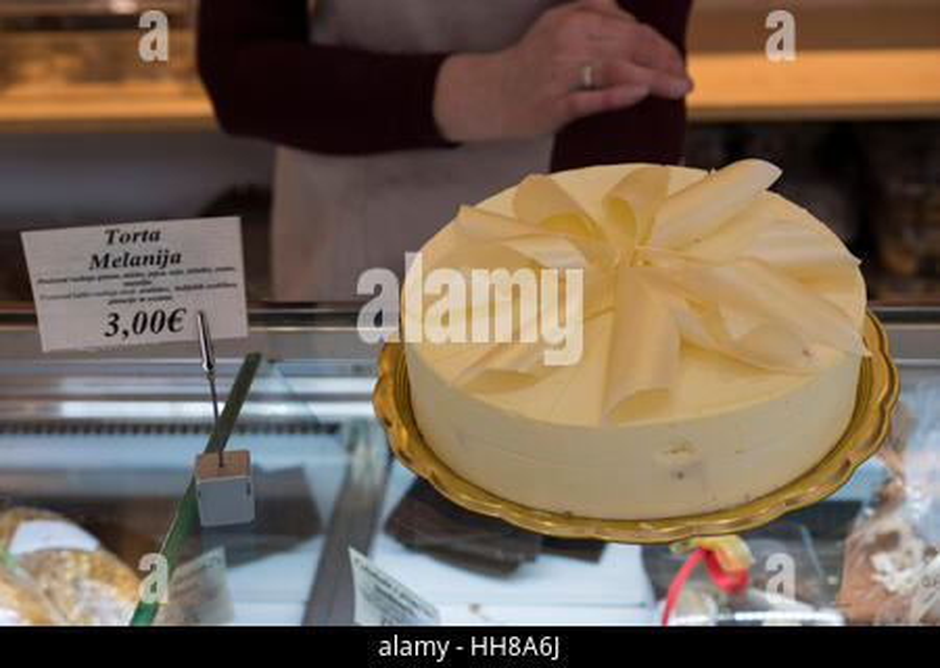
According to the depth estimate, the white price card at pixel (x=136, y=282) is 0.970 m from the camera.
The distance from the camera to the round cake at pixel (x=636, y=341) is 0.866 m.
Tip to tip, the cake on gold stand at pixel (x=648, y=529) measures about 0.263 m.
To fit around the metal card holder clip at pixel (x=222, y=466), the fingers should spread 0.031 m.
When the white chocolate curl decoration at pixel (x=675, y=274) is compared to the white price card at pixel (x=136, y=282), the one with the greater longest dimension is the white chocolate curl decoration.
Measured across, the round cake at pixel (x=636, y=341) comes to 0.241 m.
